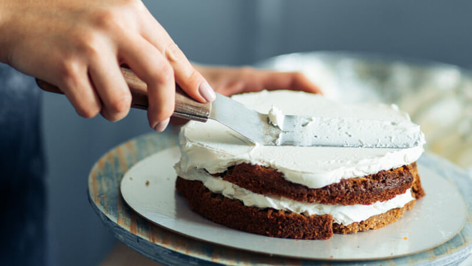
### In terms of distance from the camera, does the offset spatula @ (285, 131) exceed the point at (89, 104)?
yes

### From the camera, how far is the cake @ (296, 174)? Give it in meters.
The camera is separated from the cake @ (296, 174) by 0.461 m.

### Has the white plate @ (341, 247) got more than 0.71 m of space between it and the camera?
no

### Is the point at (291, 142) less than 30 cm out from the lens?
no

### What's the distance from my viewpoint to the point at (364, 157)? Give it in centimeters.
Looking through the camera, the point at (364, 157) is about 47.8 cm away.

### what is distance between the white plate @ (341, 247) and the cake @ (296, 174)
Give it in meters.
Going straight from the white plate @ (341, 247) to the cake @ (296, 174) covers 0.052 m.

